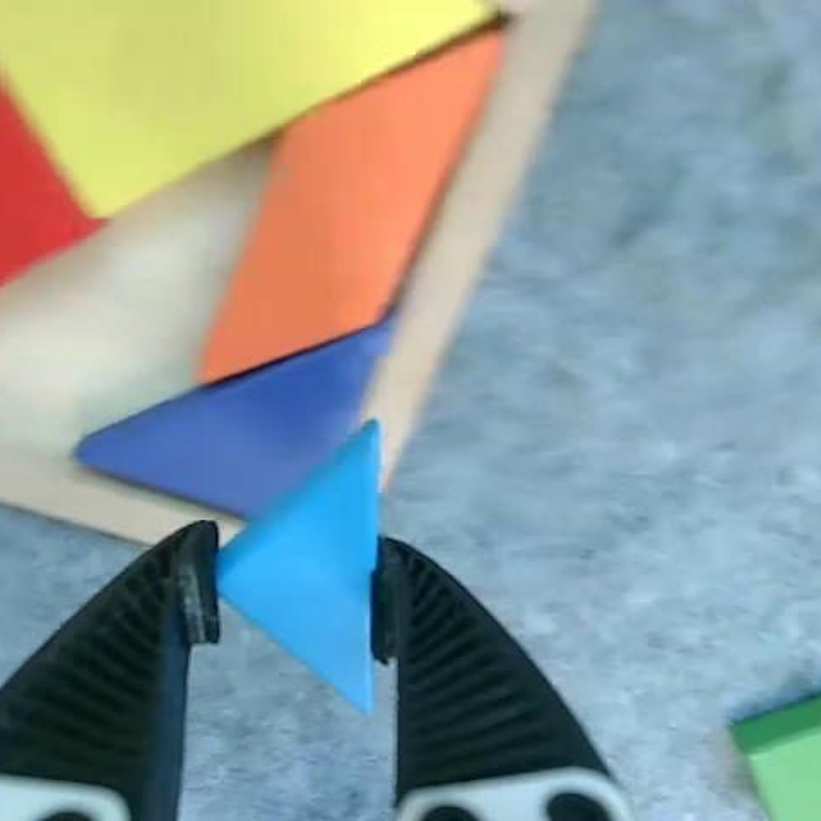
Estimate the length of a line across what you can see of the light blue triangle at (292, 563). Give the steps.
True span ≈ 2.4 cm
Edge pixels: (217, 560), (375, 567)
Span in the image = √((375 − 217)² + (567 − 560)²) = 158 px
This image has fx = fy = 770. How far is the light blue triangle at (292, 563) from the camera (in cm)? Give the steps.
Depth = focal length × true span / span in the image = 770 × 2.4 / 158 = 11.7 cm
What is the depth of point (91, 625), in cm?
9.8
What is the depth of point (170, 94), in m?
0.115
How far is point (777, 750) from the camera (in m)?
0.179
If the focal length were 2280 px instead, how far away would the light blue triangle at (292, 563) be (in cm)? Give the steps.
Depth = focal length × true span / span in the image = 2280 × 2.4 / 158 = 34.6 cm
